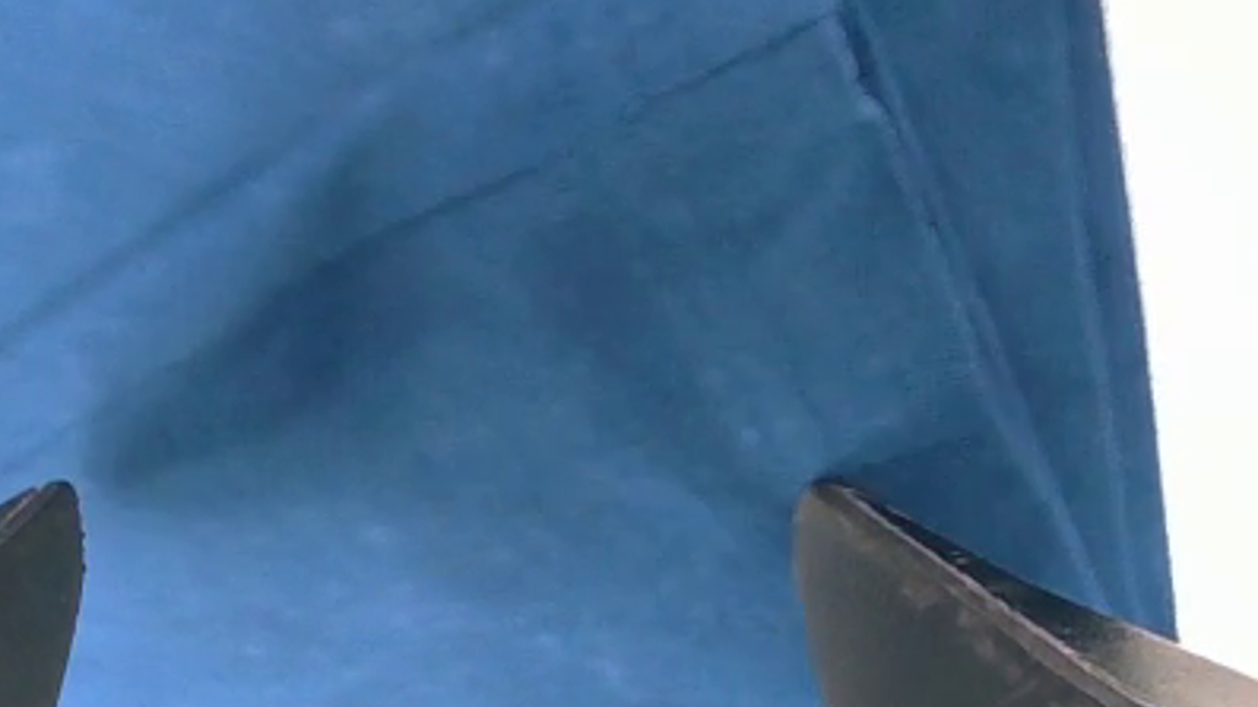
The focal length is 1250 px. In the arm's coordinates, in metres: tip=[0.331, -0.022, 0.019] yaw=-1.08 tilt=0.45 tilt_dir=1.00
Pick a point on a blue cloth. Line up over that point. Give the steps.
Blue cloth: pixel (419, 93)
Where the gripper would land: (454, 481)
Error right in the picture ~ -0.004 m
Error up in the picture ~ 0.049 m
Picture right, in the arm's axes = (cos(yaw), sin(yaw)) = (cos(-1.08), sin(-1.08)) = (0.471, -0.882)
Picture up, in the arm's axes = (-sin(yaw), cos(yaw)) = (0.882, 0.471)
Move = error right * picture right + error up * picture up = -0.004 * (0.471, -0.882) + 0.049 * (0.882, 0.471) = (0.041, 0.027) m
Goal = tip + move = (0.331, -0.022) + (0.041, 0.027) = (0.372, 0.005) m
Length of the move = sqrt(0.041**2 + 0.027**2) = 0.049 m
Already lined up (within 0.02 m)? 0.049 >= 0.02, so no
